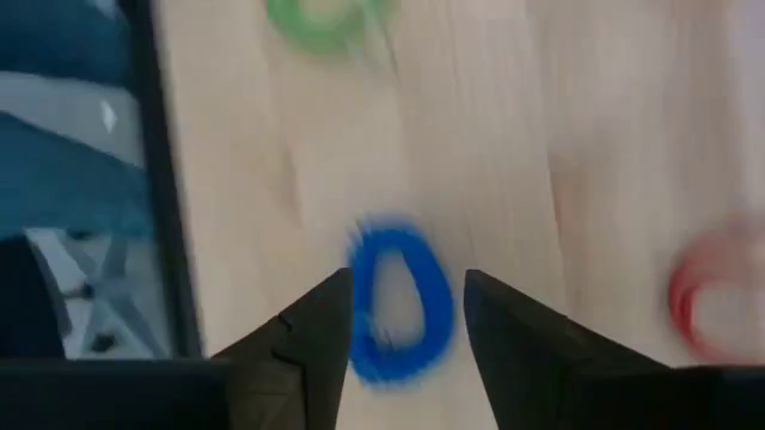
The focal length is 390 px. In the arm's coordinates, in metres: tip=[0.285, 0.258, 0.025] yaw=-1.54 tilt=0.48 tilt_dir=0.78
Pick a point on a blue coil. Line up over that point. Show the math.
Blue coil: at (386, 363)
Going straight down, the gripper lands at: (434, 270)
Offset right in the picture ~ -0.016 m
Offset up in the picture ~ -0.033 m
Picture right, in the arm's axes = (cos(yaw), sin(yaw)) = (cos(-1.54), sin(-1.54)) = (0.031, -1.000)
Picture up, in the arm's axes = (-sin(yaw), cos(yaw)) = (1.000, 0.031)
Move = offset right * picture right + offset up * picture up = -0.016 * (0.031, -1.000) + (-0.033) * (1.000, 0.031) = (-0.033, 0.015) m
Goal = tip + move = (0.285, 0.258) + (-0.033, 0.015) = (0.252, 0.273) m
Distance to move = sqrt((-0.033)**2 + 0.015**2) = 0.036 m
Lined up already (within 0.02 m)? 0.036 >= 0.02, so no
